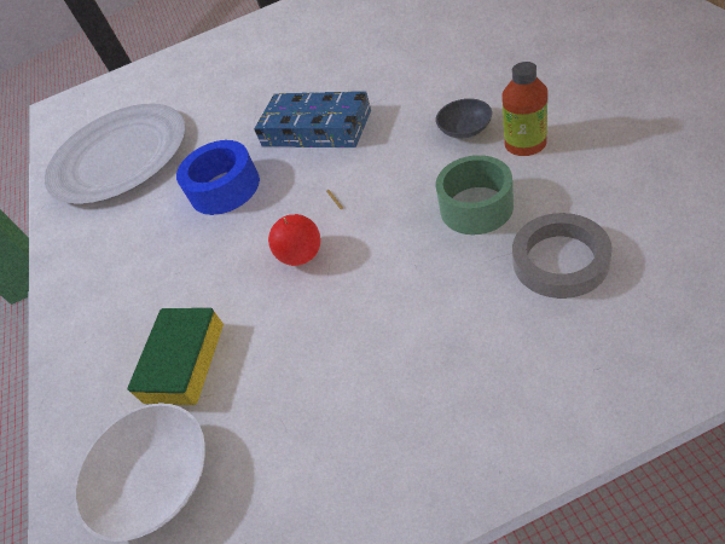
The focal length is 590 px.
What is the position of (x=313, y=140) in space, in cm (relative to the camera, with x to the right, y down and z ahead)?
(-7.6, -20.3, 91.5)

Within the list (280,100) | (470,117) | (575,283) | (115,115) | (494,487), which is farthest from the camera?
(115,115)

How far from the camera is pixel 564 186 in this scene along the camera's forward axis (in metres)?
0.757

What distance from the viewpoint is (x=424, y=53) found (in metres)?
1.020

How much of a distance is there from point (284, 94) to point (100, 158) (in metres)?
0.350

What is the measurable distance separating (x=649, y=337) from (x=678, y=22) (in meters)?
0.588

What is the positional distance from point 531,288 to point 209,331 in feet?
1.249

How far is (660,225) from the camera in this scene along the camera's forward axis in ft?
2.249

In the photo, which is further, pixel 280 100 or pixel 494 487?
pixel 280 100

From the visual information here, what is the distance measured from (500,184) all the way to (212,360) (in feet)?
1.393

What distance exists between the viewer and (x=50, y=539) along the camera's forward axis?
615 mm

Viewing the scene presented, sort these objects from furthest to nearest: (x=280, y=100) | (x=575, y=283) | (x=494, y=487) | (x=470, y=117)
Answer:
(x=280, y=100)
(x=470, y=117)
(x=575, y=283)
(x=494, y=487)

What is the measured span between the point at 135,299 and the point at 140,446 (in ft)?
0.751

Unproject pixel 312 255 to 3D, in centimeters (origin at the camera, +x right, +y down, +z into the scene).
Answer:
(-6.4, -2.1, 75.2)

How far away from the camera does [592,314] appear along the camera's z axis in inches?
24.92

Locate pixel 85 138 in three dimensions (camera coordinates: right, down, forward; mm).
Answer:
(-505, -243, 1078)

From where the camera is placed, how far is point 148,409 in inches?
25.55

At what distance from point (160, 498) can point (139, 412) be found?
3.77 inches

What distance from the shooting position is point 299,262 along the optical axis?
75.1 centimetres

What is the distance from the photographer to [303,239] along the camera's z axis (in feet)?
2.407

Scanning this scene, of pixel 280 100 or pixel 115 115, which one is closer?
pixel 280 100

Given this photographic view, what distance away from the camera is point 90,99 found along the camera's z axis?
3.903 ft
